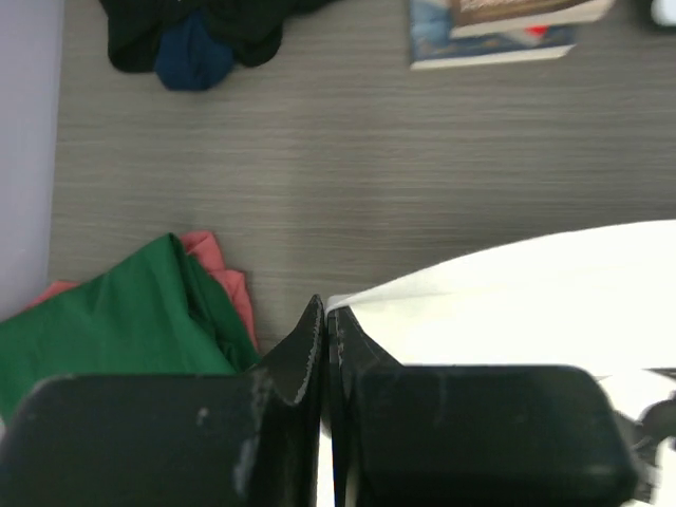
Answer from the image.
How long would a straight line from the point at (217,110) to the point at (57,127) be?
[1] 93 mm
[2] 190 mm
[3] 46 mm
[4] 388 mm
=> [2]
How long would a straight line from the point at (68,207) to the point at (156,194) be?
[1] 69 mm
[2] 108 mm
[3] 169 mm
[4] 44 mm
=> [2]
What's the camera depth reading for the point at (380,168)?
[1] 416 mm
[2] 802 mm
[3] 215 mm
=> [1]
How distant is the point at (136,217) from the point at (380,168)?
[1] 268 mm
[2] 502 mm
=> [1]
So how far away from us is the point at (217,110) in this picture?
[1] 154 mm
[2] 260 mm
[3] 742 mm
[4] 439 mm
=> [4]
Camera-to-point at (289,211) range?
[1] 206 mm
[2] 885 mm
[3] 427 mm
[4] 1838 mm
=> [3]
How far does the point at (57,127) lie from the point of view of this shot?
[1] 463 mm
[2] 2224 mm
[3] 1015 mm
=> [1]
